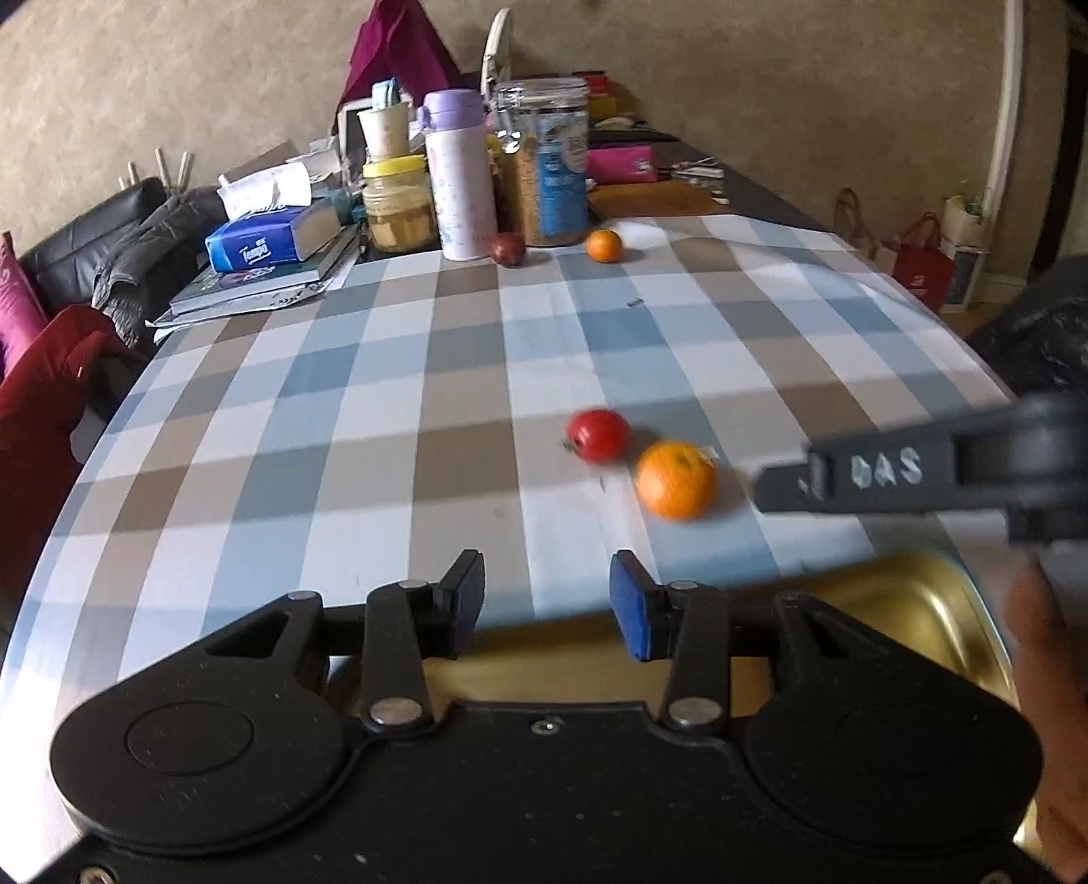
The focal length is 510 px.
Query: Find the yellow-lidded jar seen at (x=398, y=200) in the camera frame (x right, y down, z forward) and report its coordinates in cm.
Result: (-17.0, -27.7, 51.5)
